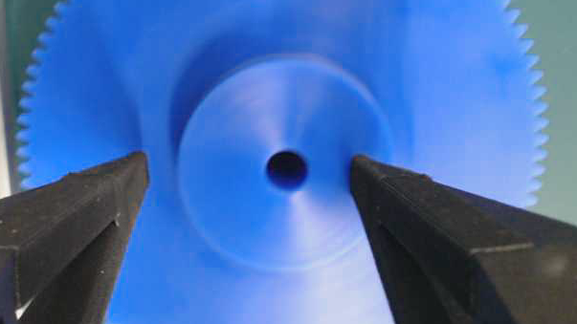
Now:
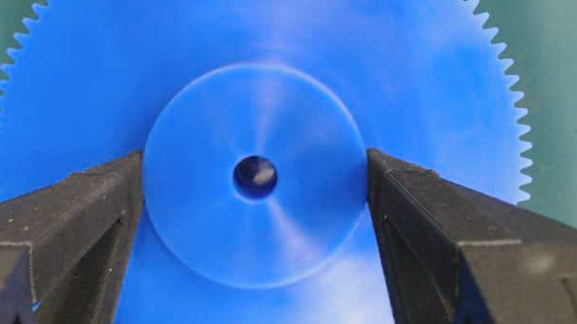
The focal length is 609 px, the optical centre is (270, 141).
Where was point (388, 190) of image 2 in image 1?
on the gripper
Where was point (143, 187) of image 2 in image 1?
moved
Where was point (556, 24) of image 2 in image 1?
out of view
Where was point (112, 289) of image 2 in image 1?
on the gripper
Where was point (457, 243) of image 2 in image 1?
on the gripper
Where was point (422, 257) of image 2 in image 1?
on the gripper
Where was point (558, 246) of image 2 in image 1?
on the gripper
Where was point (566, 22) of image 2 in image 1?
out of view
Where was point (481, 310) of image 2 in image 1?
on the gripper
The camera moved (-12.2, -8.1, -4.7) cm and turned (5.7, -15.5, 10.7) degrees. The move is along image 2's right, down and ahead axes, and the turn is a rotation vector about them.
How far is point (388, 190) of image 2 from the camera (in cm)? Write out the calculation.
Same point in image 1: it moves with the camera, so can't triangulate
Depth ≈ 13.6 cm
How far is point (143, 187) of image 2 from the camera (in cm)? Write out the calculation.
Same point in image 1: it moved, so can't triangulate
Depth ≈ 15.9 cm
